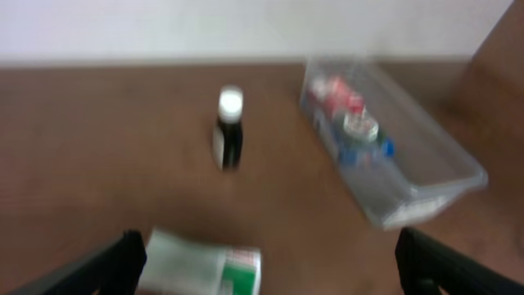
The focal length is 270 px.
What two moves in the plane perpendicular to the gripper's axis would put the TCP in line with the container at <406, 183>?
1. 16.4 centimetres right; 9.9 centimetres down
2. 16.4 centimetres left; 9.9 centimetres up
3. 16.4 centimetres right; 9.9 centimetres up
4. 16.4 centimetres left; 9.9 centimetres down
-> 1
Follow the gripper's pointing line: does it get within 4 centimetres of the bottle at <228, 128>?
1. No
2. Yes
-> 1
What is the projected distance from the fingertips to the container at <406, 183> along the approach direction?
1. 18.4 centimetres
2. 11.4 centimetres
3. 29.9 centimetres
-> 1
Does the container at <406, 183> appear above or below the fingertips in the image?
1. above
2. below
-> 1
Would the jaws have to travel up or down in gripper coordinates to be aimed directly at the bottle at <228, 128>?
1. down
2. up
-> 1
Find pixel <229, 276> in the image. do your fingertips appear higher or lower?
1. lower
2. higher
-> 2
